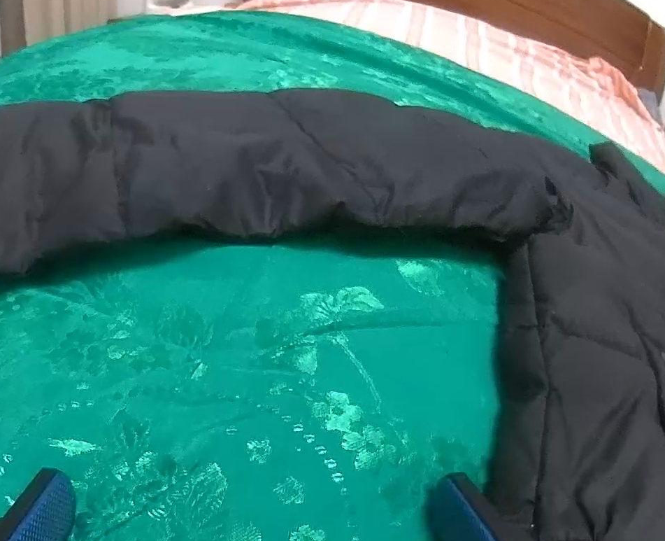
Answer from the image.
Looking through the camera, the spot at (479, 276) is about 211 millimeters away.
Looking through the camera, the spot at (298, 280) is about 174 millimeters away.
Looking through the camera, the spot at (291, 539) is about 98 millimeters away.
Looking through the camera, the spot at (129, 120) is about 193 millimeters away.
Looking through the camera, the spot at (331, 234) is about 204 millimeters away.
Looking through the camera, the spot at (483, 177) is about 213 millimeters away.
